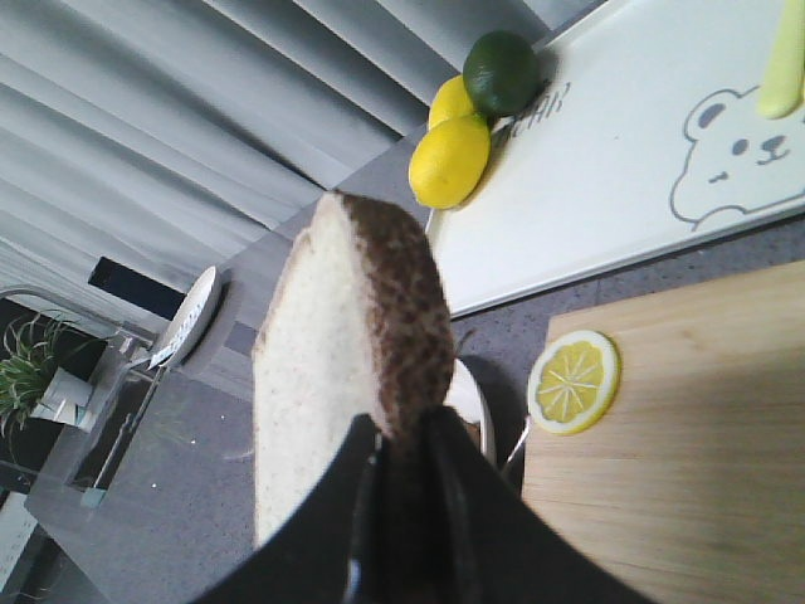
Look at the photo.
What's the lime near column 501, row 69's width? 6.5 centimeters.
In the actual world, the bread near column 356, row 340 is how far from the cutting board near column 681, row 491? 19.6 centimeters.
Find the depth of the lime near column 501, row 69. 51.2 centimeters.
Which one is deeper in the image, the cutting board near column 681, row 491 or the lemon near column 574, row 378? The lemon.
